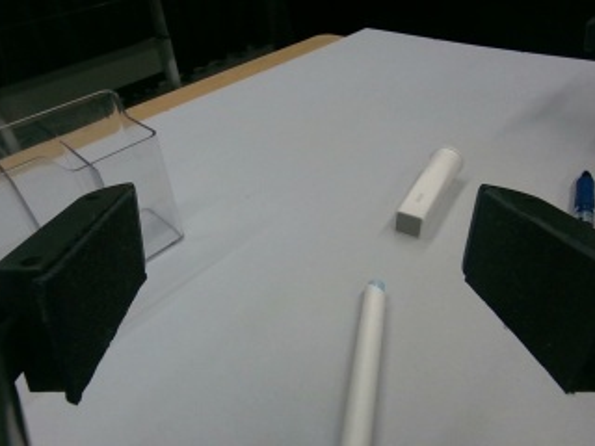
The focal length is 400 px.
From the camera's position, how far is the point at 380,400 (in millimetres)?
194

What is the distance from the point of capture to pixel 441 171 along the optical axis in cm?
30.9

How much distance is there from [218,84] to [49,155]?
38.2 centimetres

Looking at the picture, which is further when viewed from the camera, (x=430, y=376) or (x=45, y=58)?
(x=45, y=58)

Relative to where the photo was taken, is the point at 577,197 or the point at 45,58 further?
the point at 45,58

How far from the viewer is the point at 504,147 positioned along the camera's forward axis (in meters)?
0.38

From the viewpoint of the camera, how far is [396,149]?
1.264ft

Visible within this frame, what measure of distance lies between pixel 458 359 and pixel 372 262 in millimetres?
80

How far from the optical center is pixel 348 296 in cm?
24.6

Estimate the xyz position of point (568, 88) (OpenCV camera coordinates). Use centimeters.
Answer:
(29.4, -14.7, 45.4)

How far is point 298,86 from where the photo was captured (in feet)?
1.72

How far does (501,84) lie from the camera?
18.65 inches

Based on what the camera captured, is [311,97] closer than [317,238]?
No

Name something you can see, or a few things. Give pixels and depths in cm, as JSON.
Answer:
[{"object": "white pen", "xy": [365, 363], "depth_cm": 20.0}, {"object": "short white cap-like cylinder", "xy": [430, 188], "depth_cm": 29.4}, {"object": "blue pen", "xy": [584, 196], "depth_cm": 29.5}]

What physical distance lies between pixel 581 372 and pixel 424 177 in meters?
0.24

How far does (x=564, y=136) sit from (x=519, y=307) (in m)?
0.37

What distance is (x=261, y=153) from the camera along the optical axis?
1.297 feet

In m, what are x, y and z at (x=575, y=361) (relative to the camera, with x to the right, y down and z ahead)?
(0.049, 0.025, 0.074)
